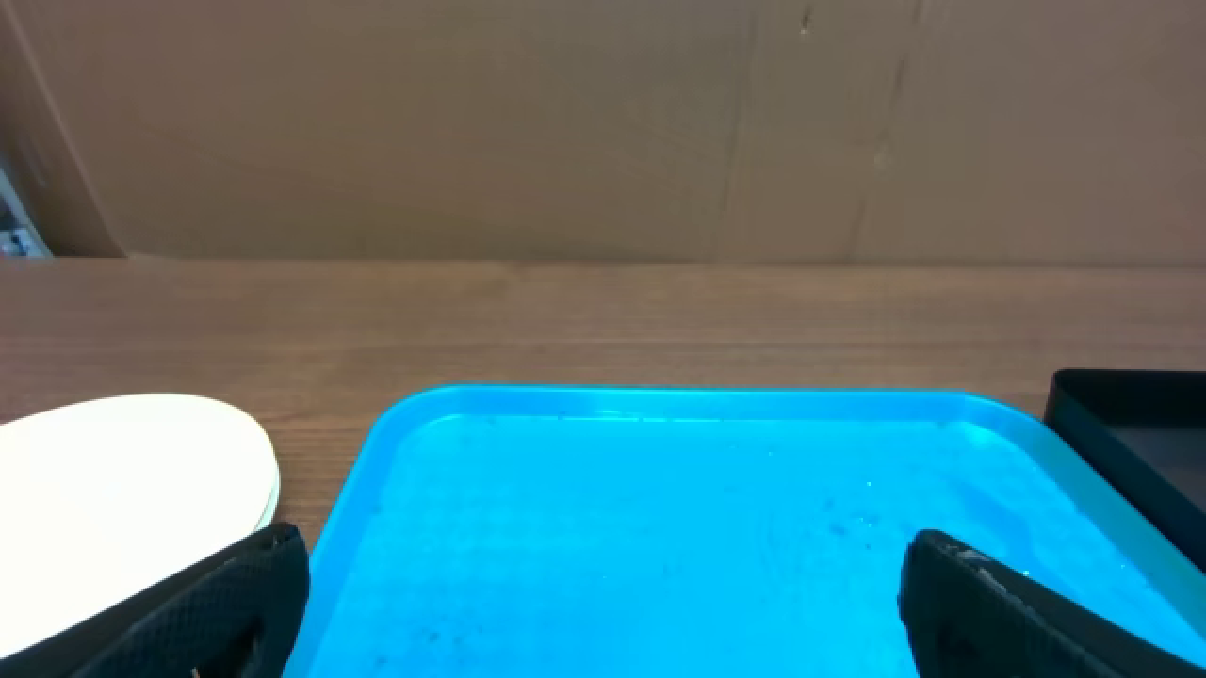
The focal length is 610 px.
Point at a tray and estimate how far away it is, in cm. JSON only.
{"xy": [658, 528], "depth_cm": 31.2}
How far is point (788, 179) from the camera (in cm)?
58.8
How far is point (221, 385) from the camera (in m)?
0.41
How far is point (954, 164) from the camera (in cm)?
59.1
